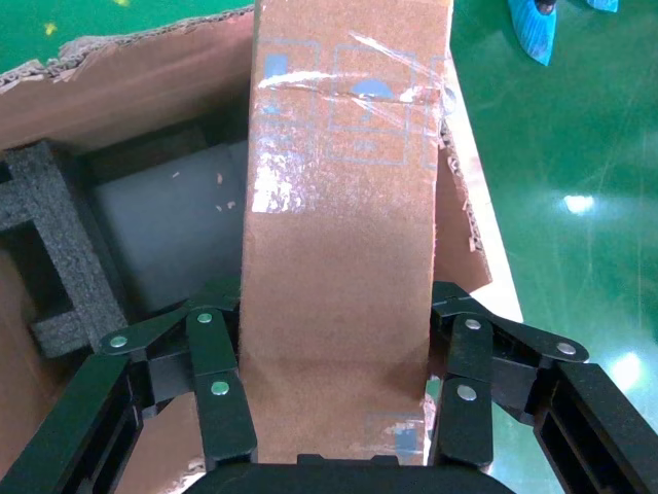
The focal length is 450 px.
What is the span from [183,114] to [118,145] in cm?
9.9

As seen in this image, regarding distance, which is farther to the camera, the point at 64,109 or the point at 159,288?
the point at 159,288

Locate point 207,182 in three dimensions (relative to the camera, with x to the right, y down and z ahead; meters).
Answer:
(-0.155, -0.081, 0.559)

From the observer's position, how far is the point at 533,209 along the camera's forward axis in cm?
70.2

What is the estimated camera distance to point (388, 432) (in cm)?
12.2

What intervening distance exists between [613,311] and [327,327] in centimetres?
80.5

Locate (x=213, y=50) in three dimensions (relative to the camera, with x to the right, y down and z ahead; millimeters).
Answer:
(-94, -159, 358)

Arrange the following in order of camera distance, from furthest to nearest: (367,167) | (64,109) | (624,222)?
(624,222) → (64,109) → (367,167)

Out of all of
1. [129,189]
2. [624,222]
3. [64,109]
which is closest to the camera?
[64,109]

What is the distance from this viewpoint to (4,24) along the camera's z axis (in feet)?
1.48

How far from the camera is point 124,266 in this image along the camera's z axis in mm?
540

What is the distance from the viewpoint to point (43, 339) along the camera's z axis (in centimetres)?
43.3

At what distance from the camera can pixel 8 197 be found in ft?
1.32

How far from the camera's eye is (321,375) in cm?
11.9

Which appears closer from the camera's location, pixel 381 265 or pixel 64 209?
pixel 381 265

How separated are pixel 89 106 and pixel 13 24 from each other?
0.631 feet

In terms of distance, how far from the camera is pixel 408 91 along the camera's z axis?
11.7 cm

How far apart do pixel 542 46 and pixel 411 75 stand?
0.66 meters

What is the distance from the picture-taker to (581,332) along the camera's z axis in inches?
29.89

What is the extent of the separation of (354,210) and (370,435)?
0.06 meters

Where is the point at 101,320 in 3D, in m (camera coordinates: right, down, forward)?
(-0.232, 0.075, 0.440)

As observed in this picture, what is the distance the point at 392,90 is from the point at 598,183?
28.82 inches

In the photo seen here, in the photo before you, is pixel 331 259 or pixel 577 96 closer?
pixel 331 259
